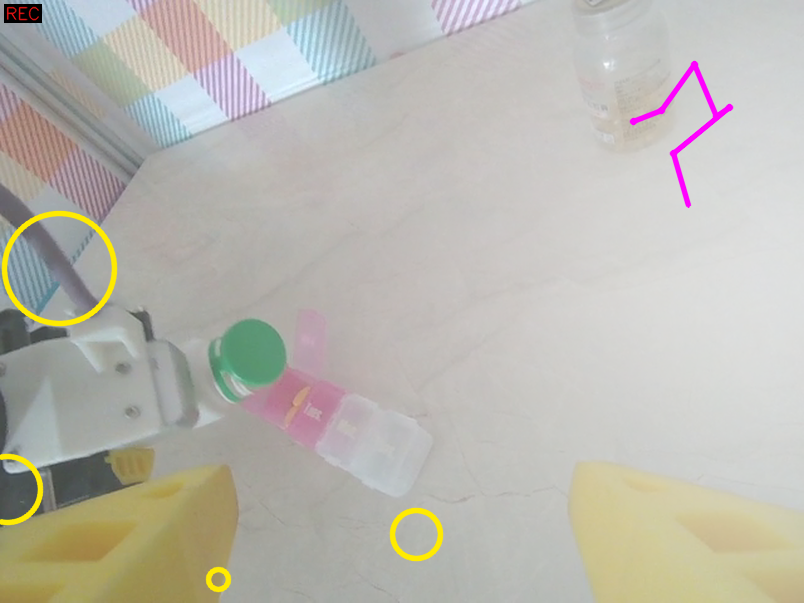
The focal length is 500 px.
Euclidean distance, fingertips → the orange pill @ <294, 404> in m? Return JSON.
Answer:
{"value_m": 0.221}
